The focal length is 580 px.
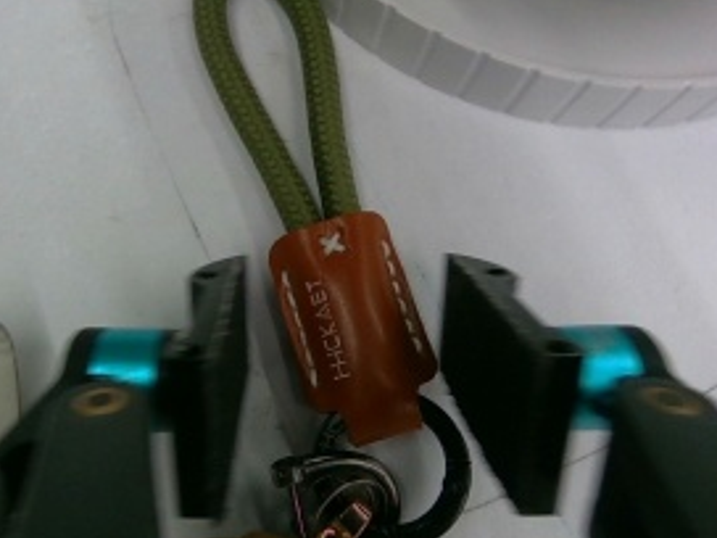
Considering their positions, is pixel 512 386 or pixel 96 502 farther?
pixel 512 386

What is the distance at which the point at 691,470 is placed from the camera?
0.059 m

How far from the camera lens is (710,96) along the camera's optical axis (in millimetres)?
127

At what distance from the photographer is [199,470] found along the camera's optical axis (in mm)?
68

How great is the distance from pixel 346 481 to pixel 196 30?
0.315ft

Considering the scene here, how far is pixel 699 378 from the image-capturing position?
0.122 meters

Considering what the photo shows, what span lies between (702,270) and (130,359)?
4.54 inches

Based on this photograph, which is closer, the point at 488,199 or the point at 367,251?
the point at 367,251

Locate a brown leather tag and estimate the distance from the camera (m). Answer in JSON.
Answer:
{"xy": [349, 328], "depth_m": 0.100}

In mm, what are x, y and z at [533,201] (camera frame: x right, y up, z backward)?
(36, 14, -125)

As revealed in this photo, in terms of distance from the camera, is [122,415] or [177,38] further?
[177,38]

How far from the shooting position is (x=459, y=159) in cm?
12.5

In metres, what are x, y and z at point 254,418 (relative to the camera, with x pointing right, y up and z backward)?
(-0.020, -0.028, -0.106)

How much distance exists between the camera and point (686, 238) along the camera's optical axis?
0.421ft

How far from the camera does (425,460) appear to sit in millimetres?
109

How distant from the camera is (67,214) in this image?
10.9cm

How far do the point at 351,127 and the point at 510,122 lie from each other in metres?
0.034

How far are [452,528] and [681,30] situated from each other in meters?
0.107
